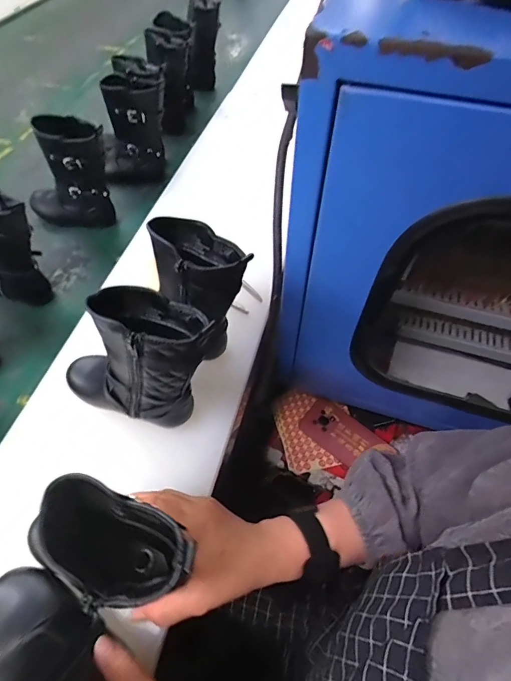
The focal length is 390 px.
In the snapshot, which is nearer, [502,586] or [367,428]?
[502,586]

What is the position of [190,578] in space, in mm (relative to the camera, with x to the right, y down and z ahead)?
(-51, 188, 309)

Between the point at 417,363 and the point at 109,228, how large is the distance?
633mm

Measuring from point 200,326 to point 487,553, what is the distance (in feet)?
0.82

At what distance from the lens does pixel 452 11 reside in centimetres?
28.9

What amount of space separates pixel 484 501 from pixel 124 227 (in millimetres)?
691

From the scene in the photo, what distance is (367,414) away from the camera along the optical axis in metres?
0.72

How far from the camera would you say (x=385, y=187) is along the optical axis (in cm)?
41.5

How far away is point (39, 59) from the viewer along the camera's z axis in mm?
1158

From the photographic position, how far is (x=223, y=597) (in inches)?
12.41

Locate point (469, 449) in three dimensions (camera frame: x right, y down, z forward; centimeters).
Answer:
(18.4, 9.3, 33.4)

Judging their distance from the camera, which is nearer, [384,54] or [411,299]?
[384,54]

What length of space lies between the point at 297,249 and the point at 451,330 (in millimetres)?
368

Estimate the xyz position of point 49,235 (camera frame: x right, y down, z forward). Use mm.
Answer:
(-367, -187, 695)

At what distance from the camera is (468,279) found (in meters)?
0.58

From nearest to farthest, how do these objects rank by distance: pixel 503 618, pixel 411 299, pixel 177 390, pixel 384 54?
pixel 503 618 → pixel 384 54 → pixel 177 390 → pixel 411 299

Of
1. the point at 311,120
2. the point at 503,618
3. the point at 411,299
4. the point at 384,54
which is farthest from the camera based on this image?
the point at 411,299

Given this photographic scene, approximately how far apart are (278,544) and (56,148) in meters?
0.60

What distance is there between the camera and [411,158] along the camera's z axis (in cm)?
36.0

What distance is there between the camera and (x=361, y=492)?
1.232 ft

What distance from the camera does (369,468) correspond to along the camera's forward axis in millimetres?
378

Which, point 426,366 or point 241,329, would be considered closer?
point 241,329

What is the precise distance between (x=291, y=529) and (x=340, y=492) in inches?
2.77
